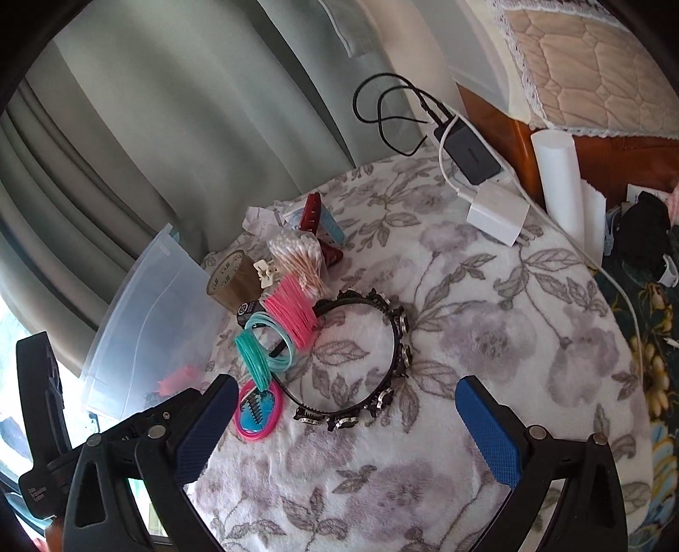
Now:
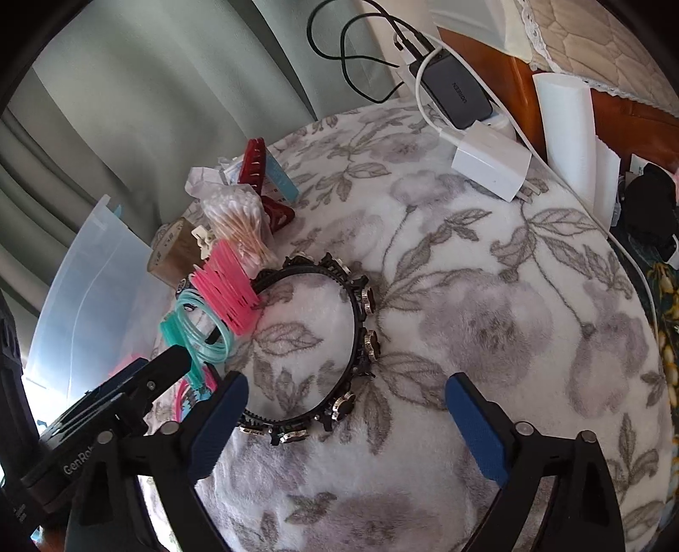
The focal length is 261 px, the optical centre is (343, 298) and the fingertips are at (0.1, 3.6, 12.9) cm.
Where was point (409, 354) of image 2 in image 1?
[433, 362]
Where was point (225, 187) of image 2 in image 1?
[287, 231]
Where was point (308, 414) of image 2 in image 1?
[357, 406]
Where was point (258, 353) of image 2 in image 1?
[316, 364]
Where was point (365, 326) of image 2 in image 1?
[401, 342]
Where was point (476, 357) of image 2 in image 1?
[479, 362]
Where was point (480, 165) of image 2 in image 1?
[488, 219]
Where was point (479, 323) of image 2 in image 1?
[482, 339]
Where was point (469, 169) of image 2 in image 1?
[480, 222]
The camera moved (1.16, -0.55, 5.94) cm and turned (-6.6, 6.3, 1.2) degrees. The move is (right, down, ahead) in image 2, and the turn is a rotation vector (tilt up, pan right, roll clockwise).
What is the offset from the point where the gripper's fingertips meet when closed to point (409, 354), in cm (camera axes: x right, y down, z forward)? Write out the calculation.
In image 1: (433, 362)
Lens distortion: too large to triangulate
Depth ≈ 13.2 cm
Right of the camera ≈ 3.5 cm
Down from the camera ≈ 2.9 cm
Offset = (right, down, depth) - fingertips = (3.5, 2.9, 13.2) - (0.1, 3.6, 12.9) = (3.4, -0.7, 0.3) cm
Between the fingers? maybe
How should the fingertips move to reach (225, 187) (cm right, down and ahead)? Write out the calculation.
In image 1: (287, 231)
Lens distortion: too large to triangulate
Depth ≈ 18.6 cm
Right of the camera ≈ -9.8 cm
Down from the camera ≈ -9.2 cm
Offset = (right, down, depth) - fingertips = (-9.8, -9.2, 18.6) - (0.1, 3.6, 12.9) = (-9.9, -12.8, 5.7) cm
Between the fingers? no
